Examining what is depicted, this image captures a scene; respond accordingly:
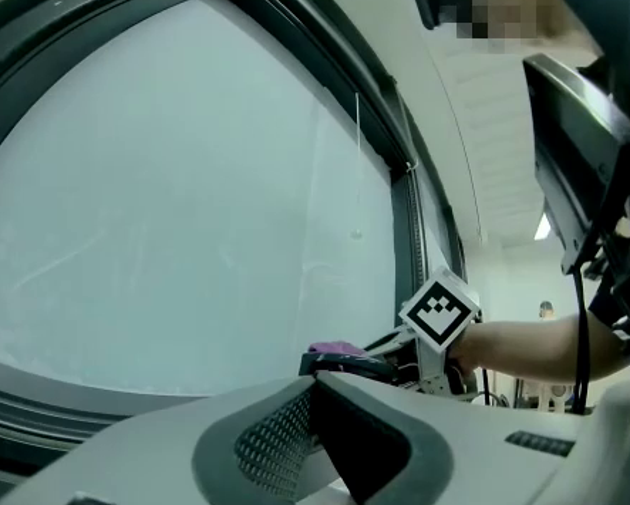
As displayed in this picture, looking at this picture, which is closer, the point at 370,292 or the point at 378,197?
the point at 370,292

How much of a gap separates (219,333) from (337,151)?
18.28 inches

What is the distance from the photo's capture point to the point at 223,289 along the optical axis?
0.753 feet

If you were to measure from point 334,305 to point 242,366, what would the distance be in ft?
0.65

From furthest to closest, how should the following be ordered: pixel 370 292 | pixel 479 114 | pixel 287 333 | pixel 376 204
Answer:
1. pixel 479 114
2. pixel 376 204
3. pixel 370 292
4. pixel 287 333

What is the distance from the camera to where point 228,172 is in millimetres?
265

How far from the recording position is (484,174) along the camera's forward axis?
1.72m

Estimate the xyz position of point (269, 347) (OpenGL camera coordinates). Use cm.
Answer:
(-5.9, -12.2, -25.5)

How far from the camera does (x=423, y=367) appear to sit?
0.21 meters

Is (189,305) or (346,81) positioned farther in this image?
(346,81)

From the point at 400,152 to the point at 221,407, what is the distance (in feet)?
2.65

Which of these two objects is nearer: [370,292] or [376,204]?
[370,292]

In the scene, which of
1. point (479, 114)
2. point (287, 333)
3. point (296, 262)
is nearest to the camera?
point (287, 333)

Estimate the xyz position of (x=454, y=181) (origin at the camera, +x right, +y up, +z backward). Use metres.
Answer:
(1.284, 0.681, -1.770)

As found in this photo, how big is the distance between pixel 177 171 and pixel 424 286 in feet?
1.01

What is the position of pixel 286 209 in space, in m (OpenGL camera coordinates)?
(-0.044, 0.067, -0.333)

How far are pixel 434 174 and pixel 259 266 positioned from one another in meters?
1.86

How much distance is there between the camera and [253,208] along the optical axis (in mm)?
286

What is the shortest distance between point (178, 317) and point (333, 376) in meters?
0.17

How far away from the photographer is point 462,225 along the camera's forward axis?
230.5 centimetres

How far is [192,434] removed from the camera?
0.158 feet

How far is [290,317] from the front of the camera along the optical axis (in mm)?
294

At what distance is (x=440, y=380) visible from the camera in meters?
0.21
